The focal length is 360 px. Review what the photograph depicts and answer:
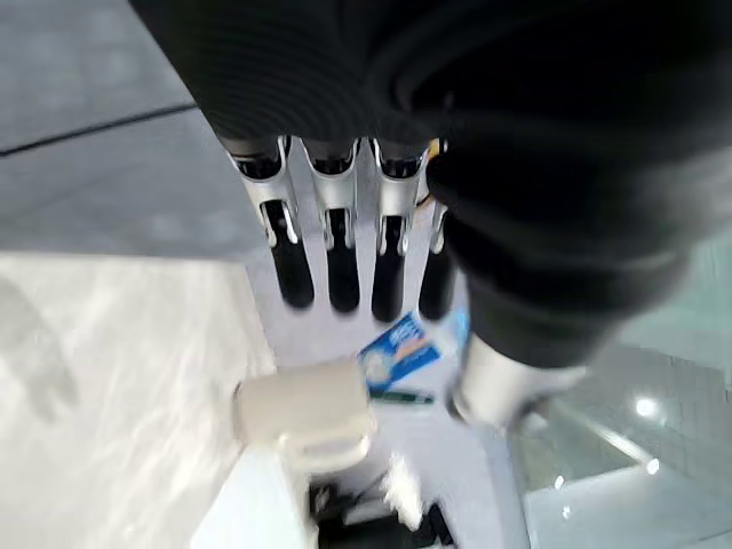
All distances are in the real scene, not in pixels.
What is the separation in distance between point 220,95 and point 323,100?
0.071ft

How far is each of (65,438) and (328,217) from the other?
15.3cm

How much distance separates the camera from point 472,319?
10.2 cm

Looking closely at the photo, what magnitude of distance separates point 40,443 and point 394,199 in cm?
17.4

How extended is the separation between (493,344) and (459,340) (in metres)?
0.467

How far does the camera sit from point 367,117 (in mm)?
72

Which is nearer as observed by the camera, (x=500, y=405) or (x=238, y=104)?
(x=238, y=104)

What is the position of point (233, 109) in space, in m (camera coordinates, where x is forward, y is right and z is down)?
(0.077, -0.030, -0.040)

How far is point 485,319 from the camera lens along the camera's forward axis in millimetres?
95

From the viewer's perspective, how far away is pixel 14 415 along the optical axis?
0.138 m

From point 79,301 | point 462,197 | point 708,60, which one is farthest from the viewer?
point 79,301

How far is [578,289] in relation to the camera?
0.071 metres

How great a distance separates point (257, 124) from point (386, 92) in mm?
34

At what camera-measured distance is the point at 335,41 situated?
0.180 ft

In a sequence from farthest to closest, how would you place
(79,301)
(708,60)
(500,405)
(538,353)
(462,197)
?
(79,301) → (500,405) → (538,353) → (462,197) → (708,60)

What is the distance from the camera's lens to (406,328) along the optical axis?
38.3 cm

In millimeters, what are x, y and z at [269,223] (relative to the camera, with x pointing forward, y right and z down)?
(128, -37, -26)

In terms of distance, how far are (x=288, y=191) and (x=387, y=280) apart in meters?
0.057

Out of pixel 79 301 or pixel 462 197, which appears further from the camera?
pixel 79 301

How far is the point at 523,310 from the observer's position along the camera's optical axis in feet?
0.266

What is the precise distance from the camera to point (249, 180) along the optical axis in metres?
0.116

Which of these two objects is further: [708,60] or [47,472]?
[47,472]

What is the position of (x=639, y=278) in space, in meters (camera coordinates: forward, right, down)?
(0.064, 0.048, -0.003)
